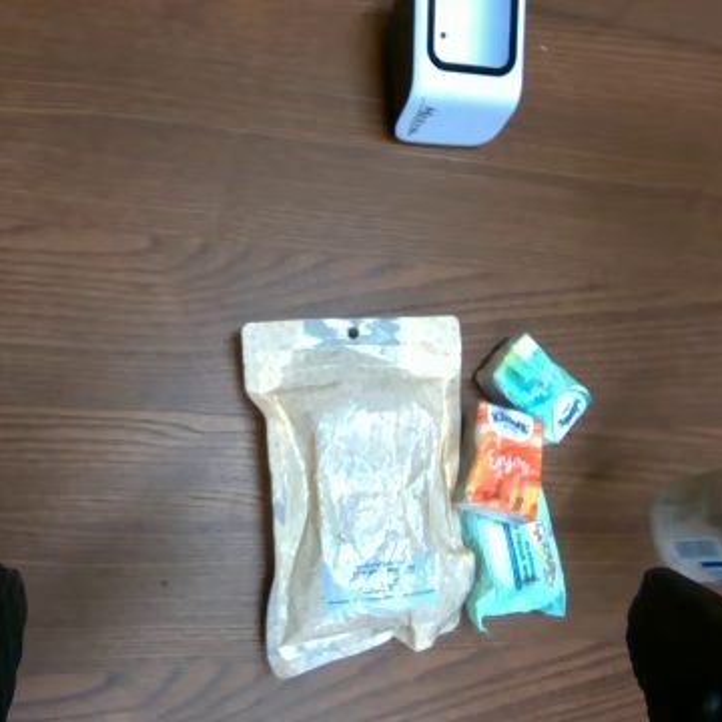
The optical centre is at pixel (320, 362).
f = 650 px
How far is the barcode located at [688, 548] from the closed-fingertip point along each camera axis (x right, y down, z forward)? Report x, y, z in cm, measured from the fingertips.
(22.5, 7.9, 29.7)
